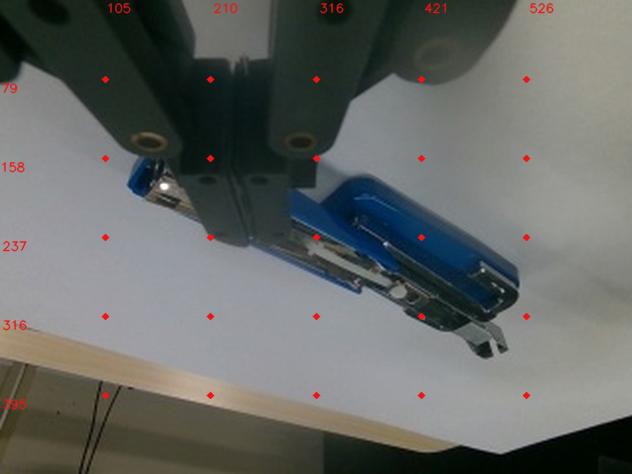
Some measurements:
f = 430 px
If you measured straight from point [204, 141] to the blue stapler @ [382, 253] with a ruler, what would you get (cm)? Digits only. 13.1
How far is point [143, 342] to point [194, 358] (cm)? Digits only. 4.0
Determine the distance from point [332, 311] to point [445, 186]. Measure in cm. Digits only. 11.1
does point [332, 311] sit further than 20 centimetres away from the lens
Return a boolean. True
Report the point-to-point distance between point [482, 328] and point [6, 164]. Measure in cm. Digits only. 23.8
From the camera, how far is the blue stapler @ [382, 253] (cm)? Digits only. 18.9
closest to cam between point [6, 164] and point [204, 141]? point [204, 141]
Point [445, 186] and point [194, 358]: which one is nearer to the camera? point [445, 186]
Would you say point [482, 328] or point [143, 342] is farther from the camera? point [143, 342]
